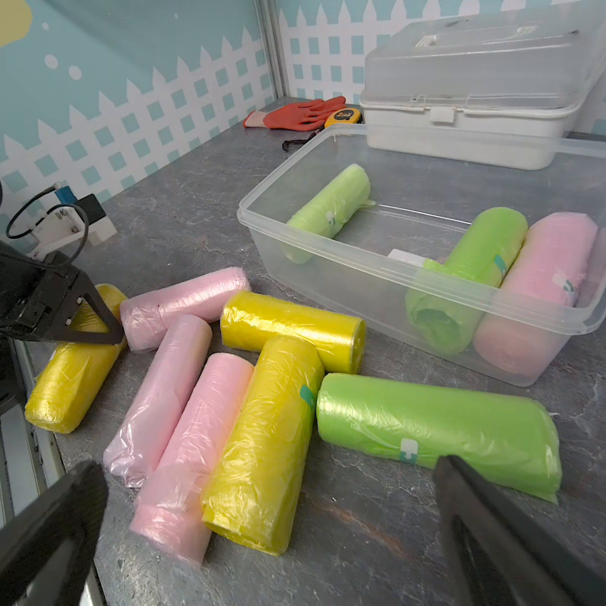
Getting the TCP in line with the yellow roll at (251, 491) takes 0.010 metres left and 0.105 metres down.
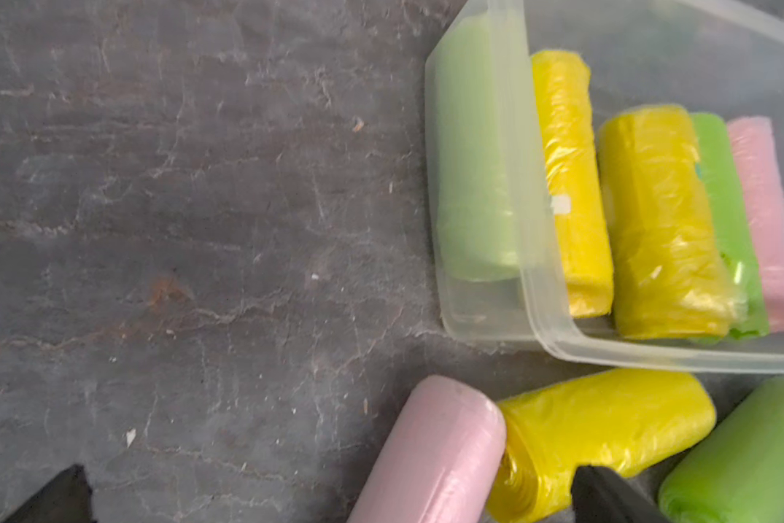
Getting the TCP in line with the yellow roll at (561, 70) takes 0.136 metres right and 0.034 metres up.
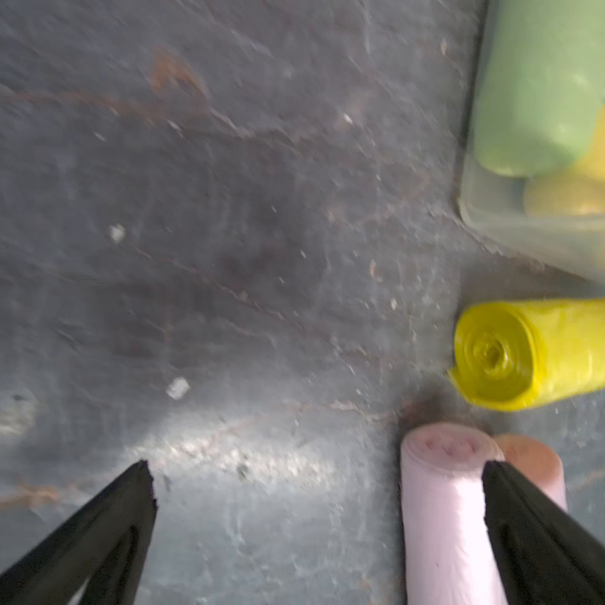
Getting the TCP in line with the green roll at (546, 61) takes 0.098 metres right and 0.105 metres up.
